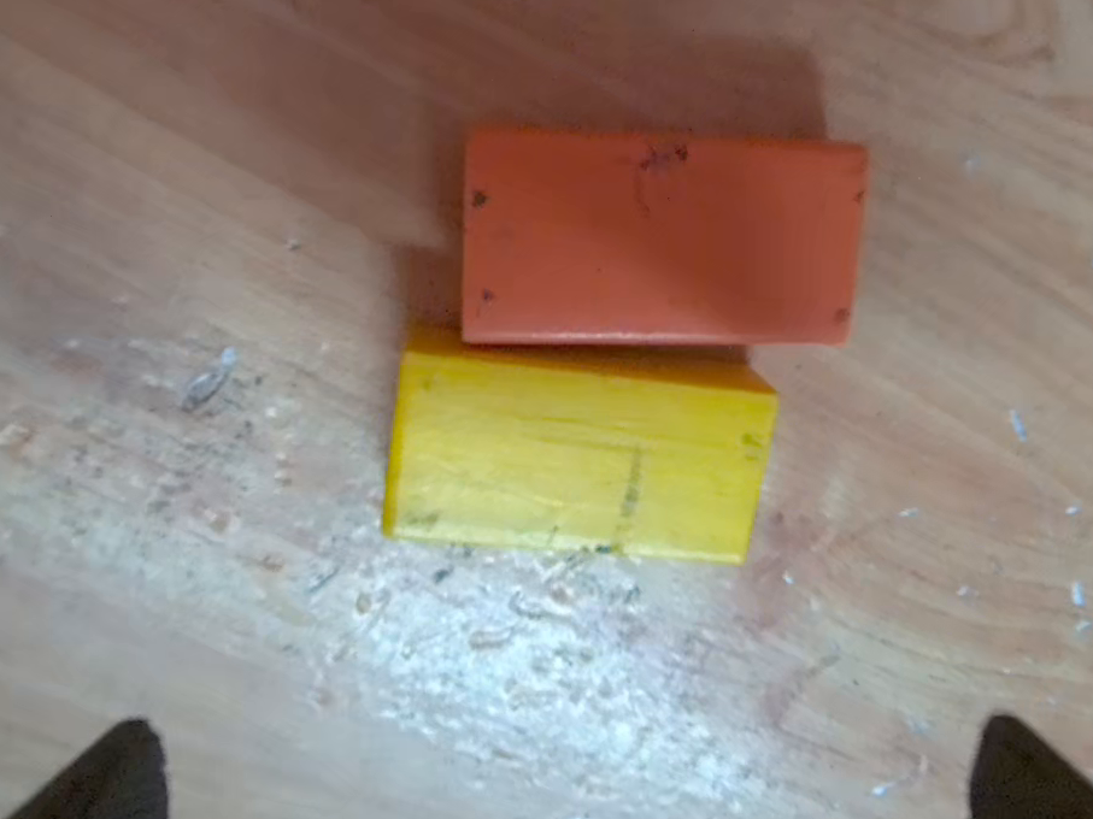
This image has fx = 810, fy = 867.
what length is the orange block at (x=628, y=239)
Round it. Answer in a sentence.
The span of the orange block at (x=628, y=239) along its longest direction is 6 centimeters.
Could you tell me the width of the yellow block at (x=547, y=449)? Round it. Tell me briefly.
In reality, the yellow block at (x=547, y=449) is 3 centimeters wide.
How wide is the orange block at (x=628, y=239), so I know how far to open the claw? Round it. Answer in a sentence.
Side to side, the width of the orange block at (x=628, y=239) is about 3 centimeters.
